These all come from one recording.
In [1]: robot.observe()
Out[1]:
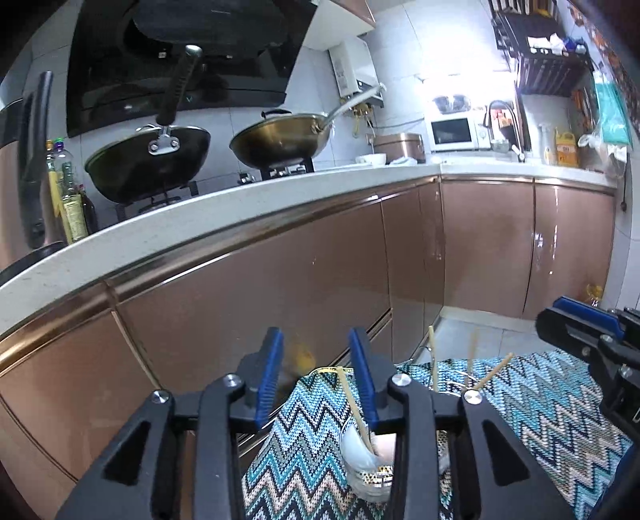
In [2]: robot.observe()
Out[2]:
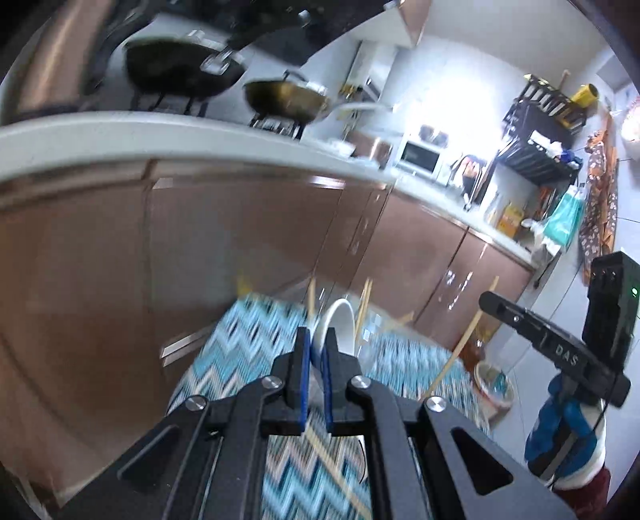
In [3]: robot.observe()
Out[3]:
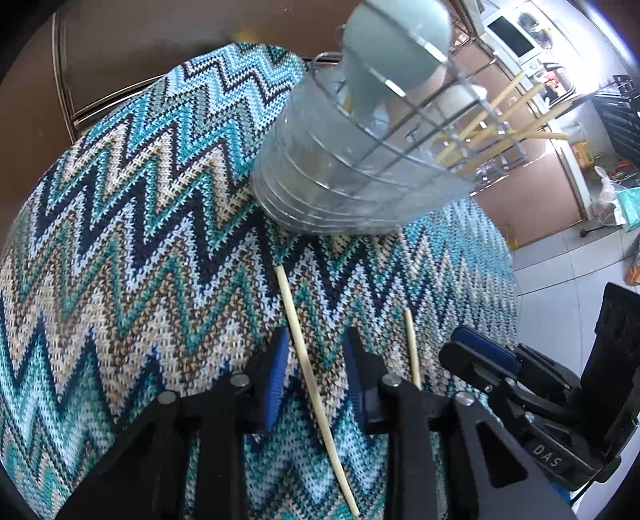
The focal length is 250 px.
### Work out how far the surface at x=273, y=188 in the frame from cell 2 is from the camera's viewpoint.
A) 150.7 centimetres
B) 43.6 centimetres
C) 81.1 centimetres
B

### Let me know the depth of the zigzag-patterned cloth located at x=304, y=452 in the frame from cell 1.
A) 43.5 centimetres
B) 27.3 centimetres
B

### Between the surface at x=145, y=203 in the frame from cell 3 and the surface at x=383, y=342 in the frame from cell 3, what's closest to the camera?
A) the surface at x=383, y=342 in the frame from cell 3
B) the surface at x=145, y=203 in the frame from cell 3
B

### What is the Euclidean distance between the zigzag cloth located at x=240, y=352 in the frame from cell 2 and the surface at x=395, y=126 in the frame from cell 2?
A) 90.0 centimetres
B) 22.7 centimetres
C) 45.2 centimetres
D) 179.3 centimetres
D

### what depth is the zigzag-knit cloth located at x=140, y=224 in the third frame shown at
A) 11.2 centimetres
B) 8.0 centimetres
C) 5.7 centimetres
A

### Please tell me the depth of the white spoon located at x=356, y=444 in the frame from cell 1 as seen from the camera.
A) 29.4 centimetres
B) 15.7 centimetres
B

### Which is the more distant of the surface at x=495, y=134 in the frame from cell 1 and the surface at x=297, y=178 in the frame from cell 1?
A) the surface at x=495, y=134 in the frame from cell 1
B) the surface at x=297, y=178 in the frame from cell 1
A

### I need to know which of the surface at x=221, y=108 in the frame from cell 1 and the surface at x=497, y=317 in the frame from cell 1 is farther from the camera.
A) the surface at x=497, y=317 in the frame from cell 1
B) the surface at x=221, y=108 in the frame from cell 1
A

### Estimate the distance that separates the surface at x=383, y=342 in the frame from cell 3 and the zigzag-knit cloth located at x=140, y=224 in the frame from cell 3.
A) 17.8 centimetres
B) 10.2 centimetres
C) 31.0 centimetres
A

